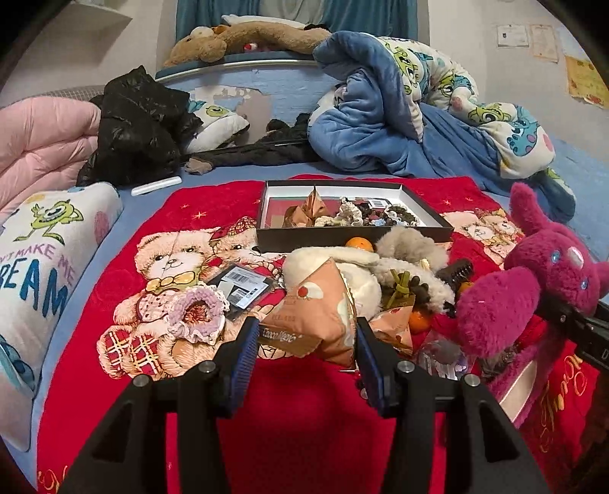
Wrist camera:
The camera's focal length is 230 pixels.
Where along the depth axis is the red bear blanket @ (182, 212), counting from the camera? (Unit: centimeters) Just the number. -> 41
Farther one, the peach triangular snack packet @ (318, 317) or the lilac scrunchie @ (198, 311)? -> lilac scrunchie
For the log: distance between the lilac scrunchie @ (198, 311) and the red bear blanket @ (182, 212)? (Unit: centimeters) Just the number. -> 27
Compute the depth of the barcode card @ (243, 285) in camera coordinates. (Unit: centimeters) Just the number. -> 25
